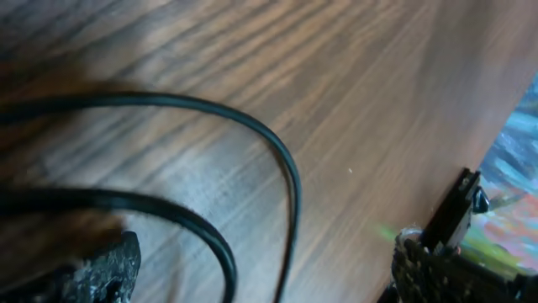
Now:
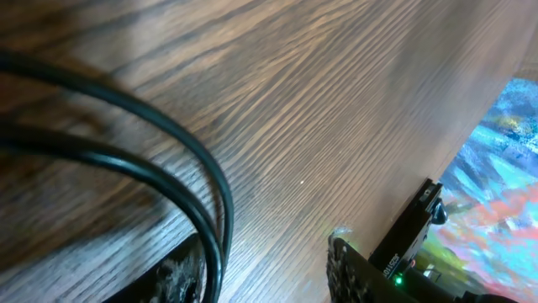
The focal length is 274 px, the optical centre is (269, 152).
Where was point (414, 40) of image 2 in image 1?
[435, 42]
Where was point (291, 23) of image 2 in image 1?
[337, 45]
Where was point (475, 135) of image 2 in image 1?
[513, 123]
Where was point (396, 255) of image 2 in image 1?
[440, 242]
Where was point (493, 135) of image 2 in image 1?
[533, 121]
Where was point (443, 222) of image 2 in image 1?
[486, 211]
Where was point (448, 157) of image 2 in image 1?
[484, 146]
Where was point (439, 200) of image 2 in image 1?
[479, 188]
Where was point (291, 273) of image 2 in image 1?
[344, 255]
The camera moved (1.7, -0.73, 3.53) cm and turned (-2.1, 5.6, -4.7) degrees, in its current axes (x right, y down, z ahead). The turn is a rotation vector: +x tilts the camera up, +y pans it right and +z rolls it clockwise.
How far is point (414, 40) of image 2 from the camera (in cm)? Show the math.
Same point in image 1: (435, 42)
Lens distortion: small
Corrected for the turn = (435, 42) rotated by (2.1, -5.6, 4.7) degrees = (411, 49)
Shift in y = 49 - 40 = 9 px, too small to triangulate
Estimated depth ≈ 18.3 cm
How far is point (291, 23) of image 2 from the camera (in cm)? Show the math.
Same point in image 1: (337, 45)
Lens distortion: small
Corrected for the turn = (337, 45) rotated by (2.1, -5.6, 4.7) degrees = (319, 40)
Shift in x = 319 - 291 = 28 px
Pixels from centre = 319 - 269 = 50 px
Depth = (focal length · move right - pixels from centre · move ahead) / shift = (274 · 1.7 - 50 · 3.53) / 28 = (465.8 - 176.5) / 28 = 289.3 / 28 = 10.3 cm
